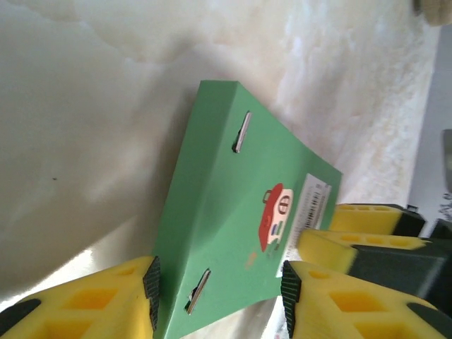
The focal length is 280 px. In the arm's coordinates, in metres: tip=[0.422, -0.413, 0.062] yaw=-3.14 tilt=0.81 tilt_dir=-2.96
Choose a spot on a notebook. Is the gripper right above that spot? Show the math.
Notebook: pixel (241, 212)
Going straight down, the gripper lands at: (203, 260)
Offset right in the picture ≈ 0.022 m
Offset up in the picture ≈ 0.010 m
Picture right, in the arm's axes = (cos(yaw), sin(yaw)) = (cos(-3.14), sin(-3.14)) = (-1.000, -0.002)
Picture up, in the arm's axes = (-sin(yaw), cos(yaw)) = (0.002, -1.000)
Move = offset right · picture right + offset up · picture up = 0.022 · (-1.000, -0.002) + 0.010 · (0.002, -1.000) = (-0.022, -0.010) m
New position = tip + move = (0.422, -0.413) + (-0.022, -0.010) = (0.400, -0.423) m
Length of the move = √((-0.022)² + (-0.010)²) = 0.024 m
Lined up (within 0.02 m)? 0.024 ≥ 0.02, so no
